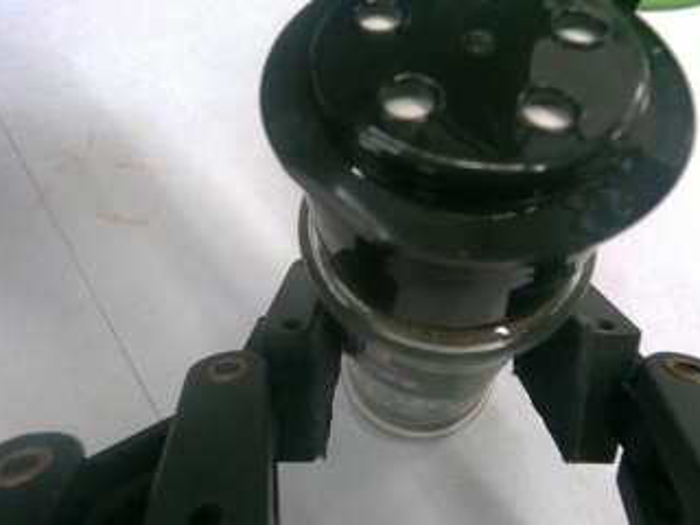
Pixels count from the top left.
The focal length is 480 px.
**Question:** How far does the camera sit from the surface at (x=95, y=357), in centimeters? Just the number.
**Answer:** 14.4

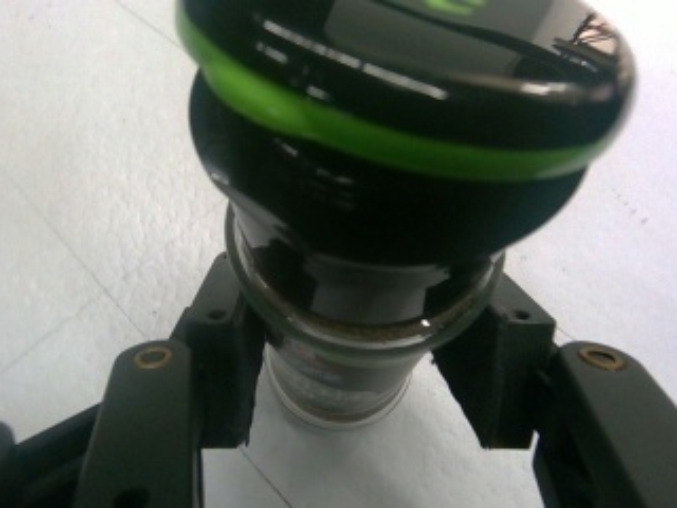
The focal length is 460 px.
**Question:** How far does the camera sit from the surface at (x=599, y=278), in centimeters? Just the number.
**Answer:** 16.0

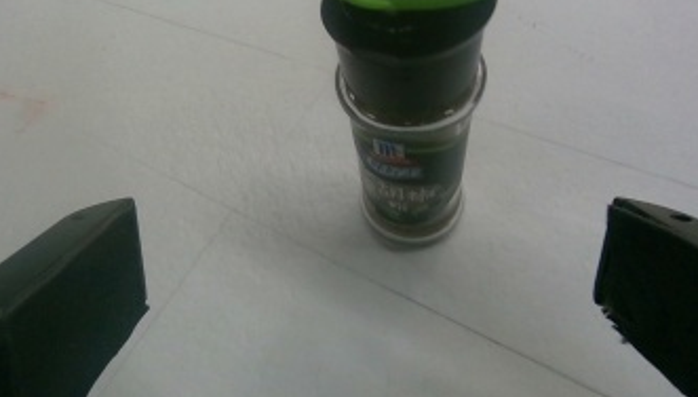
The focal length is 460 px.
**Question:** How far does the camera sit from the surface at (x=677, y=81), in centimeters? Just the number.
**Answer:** 21.7

